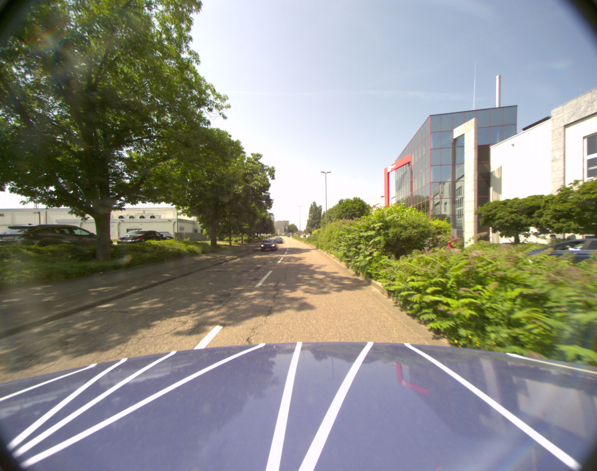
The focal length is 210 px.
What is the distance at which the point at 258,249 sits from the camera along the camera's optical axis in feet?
86.0

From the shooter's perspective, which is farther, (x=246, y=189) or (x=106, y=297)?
(x=246, y=189)

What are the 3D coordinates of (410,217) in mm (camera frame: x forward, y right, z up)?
(7351, 3875, 710)

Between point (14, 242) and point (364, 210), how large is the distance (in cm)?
5594

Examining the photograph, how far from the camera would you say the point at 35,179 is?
7126 millimetres

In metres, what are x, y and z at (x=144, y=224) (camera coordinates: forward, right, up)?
(37.02, -27.50, 2.38)

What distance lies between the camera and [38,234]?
9.68 meters

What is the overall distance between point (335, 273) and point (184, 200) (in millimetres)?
11943

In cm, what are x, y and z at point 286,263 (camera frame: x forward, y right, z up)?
(1296, -83, -158)

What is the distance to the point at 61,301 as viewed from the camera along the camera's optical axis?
550 cm

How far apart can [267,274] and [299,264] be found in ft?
10.6

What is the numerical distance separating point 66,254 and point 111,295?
583cm

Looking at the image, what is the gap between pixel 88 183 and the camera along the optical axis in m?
8.88

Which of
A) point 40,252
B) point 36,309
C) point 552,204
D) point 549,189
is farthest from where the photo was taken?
point 549,189

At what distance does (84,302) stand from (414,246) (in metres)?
9.01

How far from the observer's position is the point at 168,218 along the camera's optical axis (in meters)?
43.3

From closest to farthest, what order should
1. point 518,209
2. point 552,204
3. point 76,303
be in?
point 76,303 → point 552,204 → point 518,209

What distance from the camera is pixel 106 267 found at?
358 inches

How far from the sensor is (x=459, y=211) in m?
28.3

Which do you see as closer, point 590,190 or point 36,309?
point 36,309

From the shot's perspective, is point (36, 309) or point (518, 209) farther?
point (518, 209)

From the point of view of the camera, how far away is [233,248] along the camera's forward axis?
1013 inches

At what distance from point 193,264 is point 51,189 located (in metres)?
6.55
